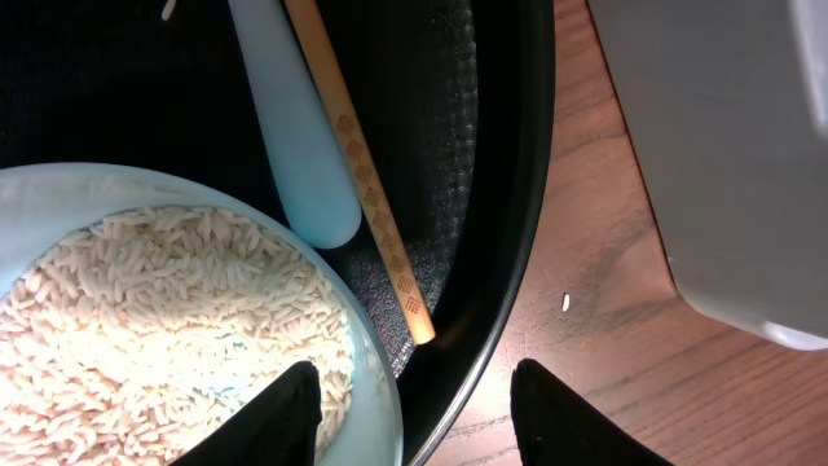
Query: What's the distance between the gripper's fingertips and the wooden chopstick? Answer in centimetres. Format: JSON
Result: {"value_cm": 3.6}
